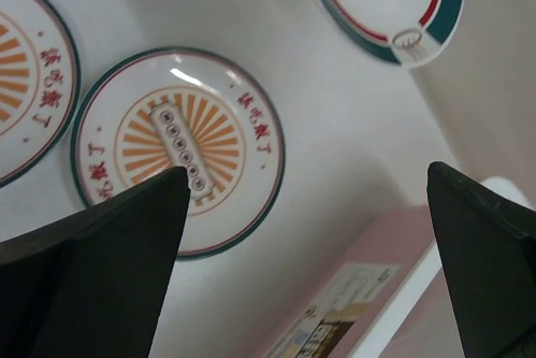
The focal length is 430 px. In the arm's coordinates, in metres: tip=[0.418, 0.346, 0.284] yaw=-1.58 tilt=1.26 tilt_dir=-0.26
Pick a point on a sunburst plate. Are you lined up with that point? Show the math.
Sunburst plate: at (178, 149)
Spot straight below the gripper: (135, 218)
Offset right in the image ≈ 0.027 m
Offset up in the image ≈ 0.057 m
Image right, in the arm's axes = (cos(yaw), sin(yaw)) = (cos(-1.58), sin(-1.58)) = (-0.009, -1.000)
Image up, in the arm's axes = (-sin(yaw), cos(yaw)) = (1.000, -0.009)
Move = offset right · image right + offset up · image up = 0.027 · (-0.009, -1.000) + 0.057 · (1.000, -0.009) = (0.057, -0.028) m
Goal = tip + move = (0.418, 0.346) + (0.057, -0.028) = (0.475, 0.318) m
Distance to move = √(0.057² + (-0.028)²) = 0.064 m
Lined up (within 0.02 m)? 0.064 ≥ 0.02, so no
